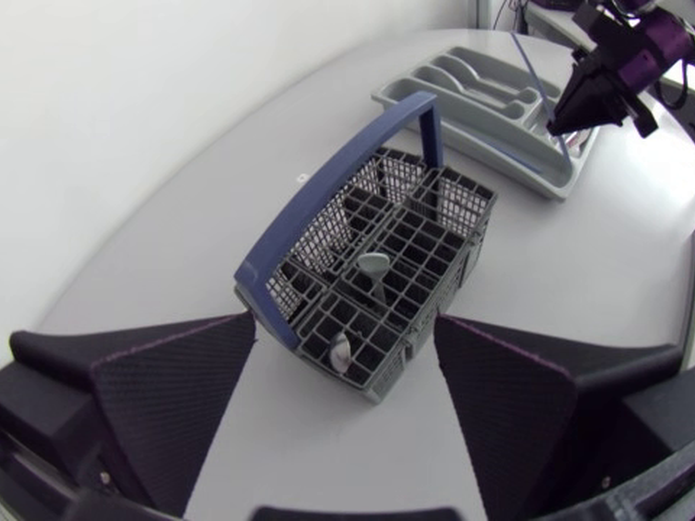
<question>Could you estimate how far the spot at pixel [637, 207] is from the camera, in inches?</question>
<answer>14.2</answer>
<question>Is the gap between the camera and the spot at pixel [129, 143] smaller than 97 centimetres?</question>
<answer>yep</answer>
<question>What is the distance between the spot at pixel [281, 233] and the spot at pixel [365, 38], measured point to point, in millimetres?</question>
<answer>862</answer>
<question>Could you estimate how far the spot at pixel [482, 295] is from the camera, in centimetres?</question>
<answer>35.7</answer>
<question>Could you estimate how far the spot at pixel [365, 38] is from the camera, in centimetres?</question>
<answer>78.0</answer>
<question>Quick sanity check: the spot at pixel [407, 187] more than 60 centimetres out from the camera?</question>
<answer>nope</answer>
